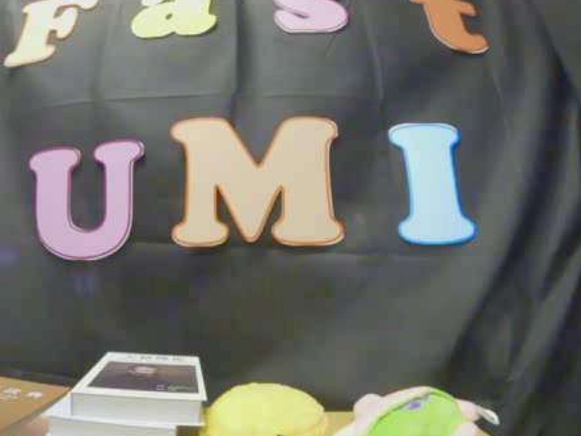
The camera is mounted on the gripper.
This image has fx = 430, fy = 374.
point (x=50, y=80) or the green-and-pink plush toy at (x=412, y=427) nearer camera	the green-and-pink plush toy at (x=412, y=427)
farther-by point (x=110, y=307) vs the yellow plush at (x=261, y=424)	44.2 centimeters
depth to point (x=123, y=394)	42.8 centimeters
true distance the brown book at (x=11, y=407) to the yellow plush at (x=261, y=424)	35.8 centimeters
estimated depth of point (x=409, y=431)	42.2 centimeters
